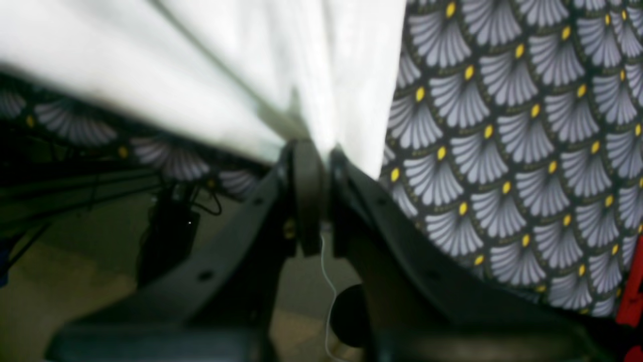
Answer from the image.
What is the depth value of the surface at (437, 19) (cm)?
Looks like 12.3 cm.
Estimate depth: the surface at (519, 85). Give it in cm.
Depth: 13.0 cm.
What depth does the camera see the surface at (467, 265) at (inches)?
Looks like 5.5 in.
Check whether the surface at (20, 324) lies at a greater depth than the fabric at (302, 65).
yes
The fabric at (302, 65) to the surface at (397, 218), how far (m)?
It comes to 0.072 m.
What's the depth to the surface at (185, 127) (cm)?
About 11.0 cm.
